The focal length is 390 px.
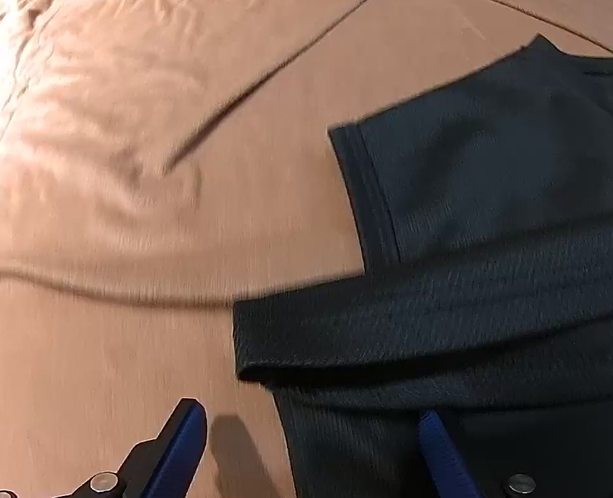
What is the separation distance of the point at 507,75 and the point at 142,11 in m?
0.308

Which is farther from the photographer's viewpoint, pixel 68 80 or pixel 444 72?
pixel 68 80

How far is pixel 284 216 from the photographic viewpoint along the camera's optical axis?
0.147m

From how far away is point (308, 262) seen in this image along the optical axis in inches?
5.33

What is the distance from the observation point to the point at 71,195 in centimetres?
18.4

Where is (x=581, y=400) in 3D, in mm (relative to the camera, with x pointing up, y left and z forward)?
(-43, -85, 90)

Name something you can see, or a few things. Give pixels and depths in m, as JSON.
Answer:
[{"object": "small black garment", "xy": [557, 242], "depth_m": 0.096}, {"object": "orange bedspread", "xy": [115, 148], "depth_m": 0.194}]

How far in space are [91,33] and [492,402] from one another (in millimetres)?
418

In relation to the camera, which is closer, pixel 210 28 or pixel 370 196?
pixel 370 196

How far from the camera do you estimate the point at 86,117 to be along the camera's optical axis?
0.221m

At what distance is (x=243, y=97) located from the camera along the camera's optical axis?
0.190m

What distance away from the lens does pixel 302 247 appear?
13.9cm

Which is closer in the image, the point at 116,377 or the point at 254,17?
the point at 116,377

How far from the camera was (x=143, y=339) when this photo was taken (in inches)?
5.32

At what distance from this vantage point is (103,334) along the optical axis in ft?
0.458

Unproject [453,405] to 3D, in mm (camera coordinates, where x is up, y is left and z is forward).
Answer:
(-44, -43, 100)

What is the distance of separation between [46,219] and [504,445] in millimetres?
235

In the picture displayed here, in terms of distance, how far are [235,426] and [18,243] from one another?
170 mm
